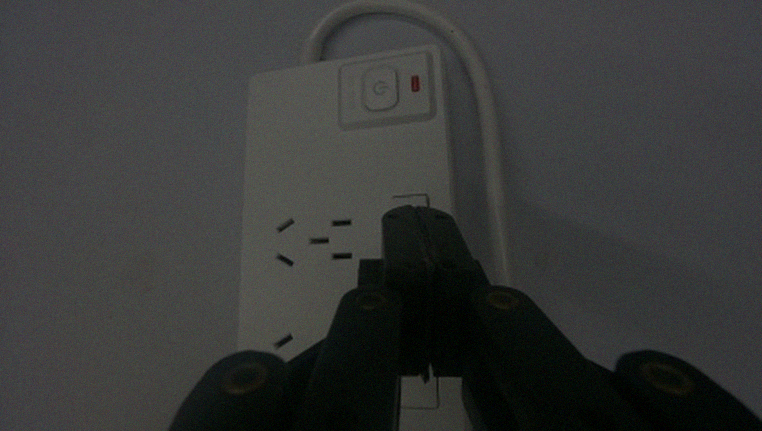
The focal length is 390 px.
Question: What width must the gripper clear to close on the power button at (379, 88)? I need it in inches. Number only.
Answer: 0.5

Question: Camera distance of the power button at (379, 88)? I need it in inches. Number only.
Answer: 5.9

